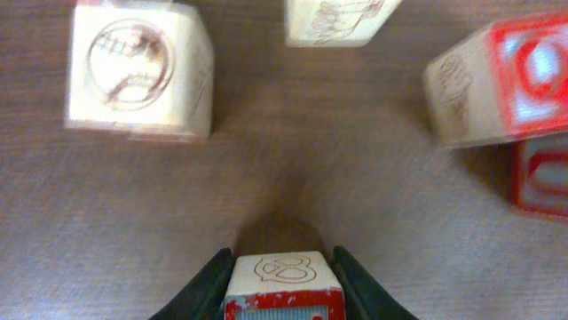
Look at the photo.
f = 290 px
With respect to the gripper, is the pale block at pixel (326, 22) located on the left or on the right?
right

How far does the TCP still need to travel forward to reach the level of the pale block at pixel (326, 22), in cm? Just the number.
3.3

